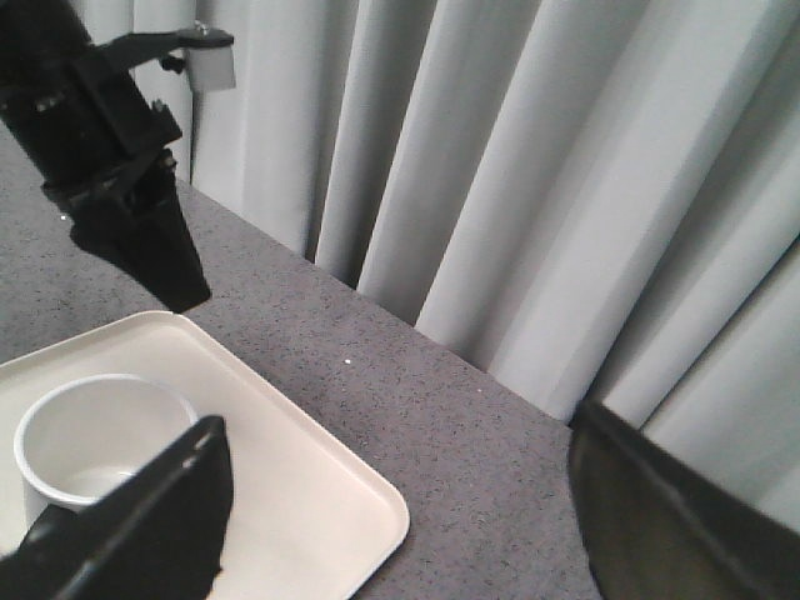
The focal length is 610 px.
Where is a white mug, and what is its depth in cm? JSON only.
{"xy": [98, 428], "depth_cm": 39.8}
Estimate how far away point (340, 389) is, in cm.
55.9
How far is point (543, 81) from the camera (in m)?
0.51
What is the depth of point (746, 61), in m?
0.41
